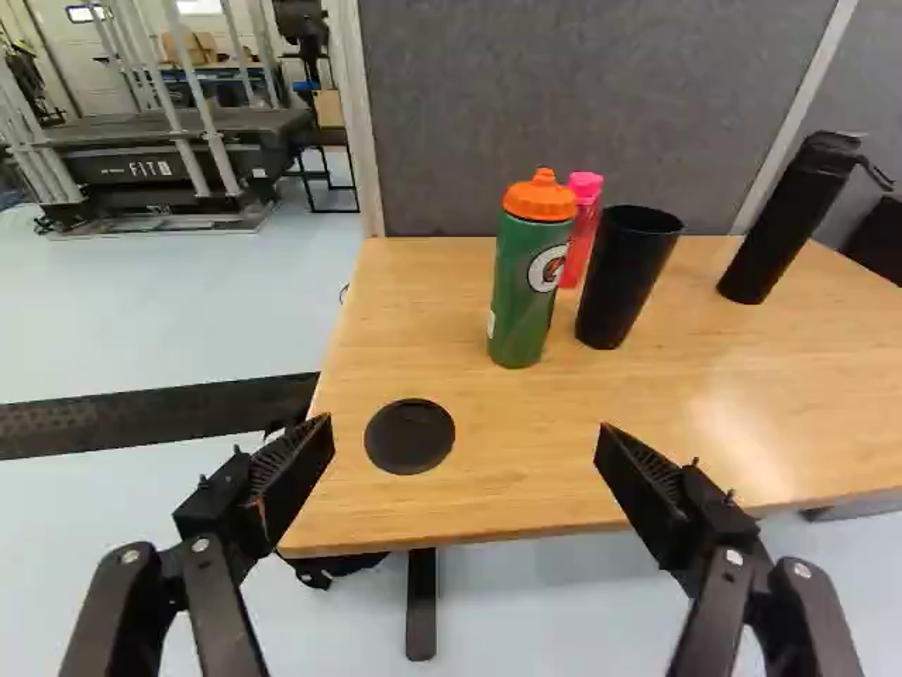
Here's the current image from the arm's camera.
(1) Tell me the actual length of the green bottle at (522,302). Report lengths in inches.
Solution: 8.5
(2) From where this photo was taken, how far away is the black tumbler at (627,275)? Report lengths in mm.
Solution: 381
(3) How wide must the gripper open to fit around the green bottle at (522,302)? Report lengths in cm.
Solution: 6.6
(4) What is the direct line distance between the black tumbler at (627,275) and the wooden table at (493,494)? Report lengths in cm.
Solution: 28.0
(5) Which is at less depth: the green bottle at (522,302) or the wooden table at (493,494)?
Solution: wooden table
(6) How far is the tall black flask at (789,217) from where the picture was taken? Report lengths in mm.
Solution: 472
